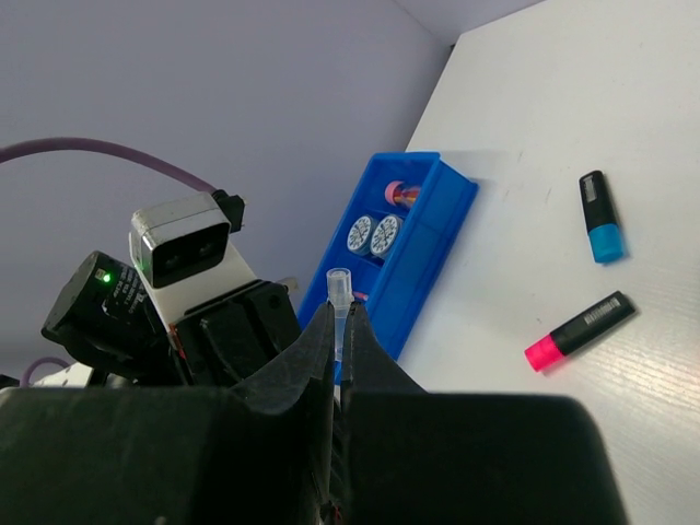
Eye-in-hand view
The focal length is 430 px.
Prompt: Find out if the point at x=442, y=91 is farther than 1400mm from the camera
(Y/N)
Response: N

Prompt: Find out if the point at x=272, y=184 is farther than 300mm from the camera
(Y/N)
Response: Y

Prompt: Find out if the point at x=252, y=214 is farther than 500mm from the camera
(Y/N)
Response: Y

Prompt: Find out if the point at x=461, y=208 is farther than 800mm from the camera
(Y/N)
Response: N

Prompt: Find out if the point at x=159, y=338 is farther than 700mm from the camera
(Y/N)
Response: N

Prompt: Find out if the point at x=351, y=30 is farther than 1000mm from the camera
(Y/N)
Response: N

